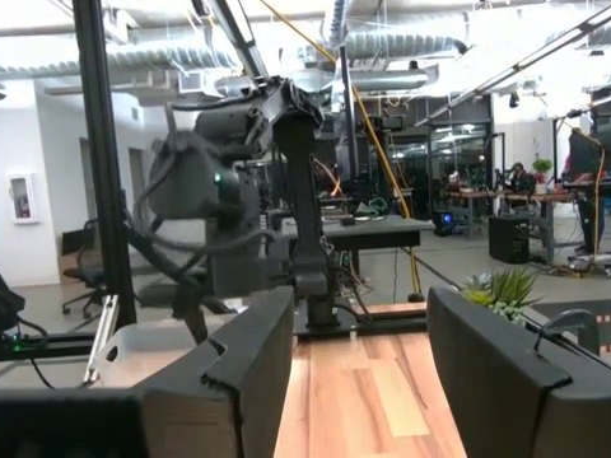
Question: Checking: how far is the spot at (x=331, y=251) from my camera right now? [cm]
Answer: 74.3 cm

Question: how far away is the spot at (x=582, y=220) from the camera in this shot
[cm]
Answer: 403.0 cm

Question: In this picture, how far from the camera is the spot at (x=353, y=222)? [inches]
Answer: 51.8 in

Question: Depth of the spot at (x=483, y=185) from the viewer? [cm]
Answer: 525.9 cm

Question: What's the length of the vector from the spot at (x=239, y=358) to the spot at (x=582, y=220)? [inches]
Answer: 191.6 in

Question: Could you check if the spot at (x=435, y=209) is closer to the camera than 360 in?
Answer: Yes

